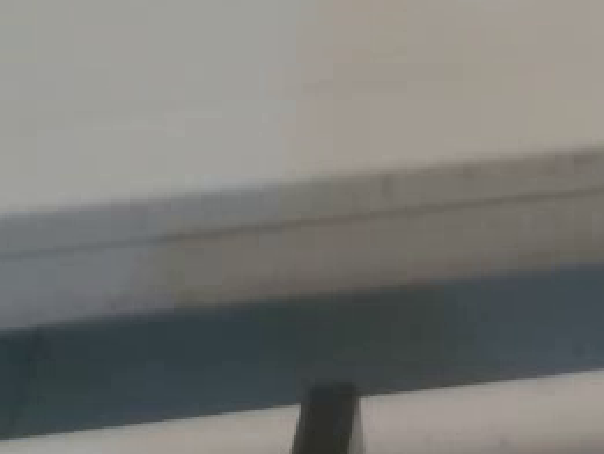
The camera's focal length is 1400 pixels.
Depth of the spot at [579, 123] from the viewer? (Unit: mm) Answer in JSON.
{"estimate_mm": 275}
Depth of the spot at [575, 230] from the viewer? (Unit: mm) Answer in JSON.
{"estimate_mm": 295}
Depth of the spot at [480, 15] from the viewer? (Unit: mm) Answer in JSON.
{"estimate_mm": 289}
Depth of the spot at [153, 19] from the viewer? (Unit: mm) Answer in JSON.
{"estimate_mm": 299}
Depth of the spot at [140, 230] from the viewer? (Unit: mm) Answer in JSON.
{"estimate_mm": 288}
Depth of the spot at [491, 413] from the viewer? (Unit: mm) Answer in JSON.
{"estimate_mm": 268}
